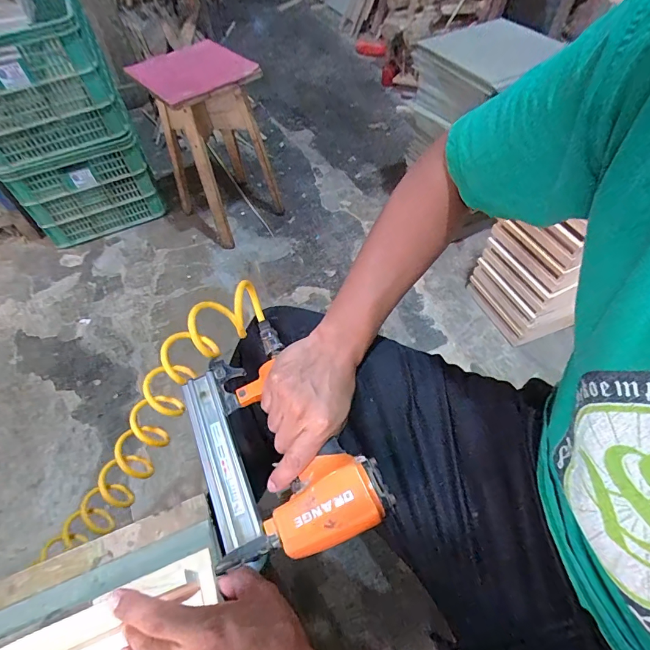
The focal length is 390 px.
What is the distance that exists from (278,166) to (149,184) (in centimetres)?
49.1

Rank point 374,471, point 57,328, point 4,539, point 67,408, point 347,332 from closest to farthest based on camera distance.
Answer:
point 374,471 → point 347,332 → point 4,539 → point 67,408 → point 57,328

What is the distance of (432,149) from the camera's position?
400 millimetres

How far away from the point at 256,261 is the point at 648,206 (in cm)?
116.2

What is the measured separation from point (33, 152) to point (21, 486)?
98.0cm

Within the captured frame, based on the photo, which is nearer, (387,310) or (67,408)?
(387,310)

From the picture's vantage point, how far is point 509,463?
1.180 feet

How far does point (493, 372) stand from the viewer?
1.02m

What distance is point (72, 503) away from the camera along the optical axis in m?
0.89

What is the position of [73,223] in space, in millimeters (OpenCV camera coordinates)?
(-896, -359, 1377)

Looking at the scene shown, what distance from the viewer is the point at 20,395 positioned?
1.06m

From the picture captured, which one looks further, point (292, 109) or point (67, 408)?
point (292, 109)

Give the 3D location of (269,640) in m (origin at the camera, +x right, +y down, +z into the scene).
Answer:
(-0.043, 0.243, 0.298)

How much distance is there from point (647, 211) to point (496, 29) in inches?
50.77

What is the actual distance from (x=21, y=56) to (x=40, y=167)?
11.52 inches

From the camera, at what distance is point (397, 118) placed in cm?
171.2

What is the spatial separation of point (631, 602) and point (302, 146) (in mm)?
1709

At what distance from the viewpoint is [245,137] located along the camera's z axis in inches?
63.74

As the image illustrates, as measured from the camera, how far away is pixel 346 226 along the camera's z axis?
53.38 inches

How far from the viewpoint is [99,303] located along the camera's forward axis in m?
1.24

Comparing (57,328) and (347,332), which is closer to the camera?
(347,332)

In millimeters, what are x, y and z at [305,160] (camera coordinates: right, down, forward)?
(-81, -670, 1582)

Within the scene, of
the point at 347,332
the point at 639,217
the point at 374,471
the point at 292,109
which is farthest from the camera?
the point at 292,109
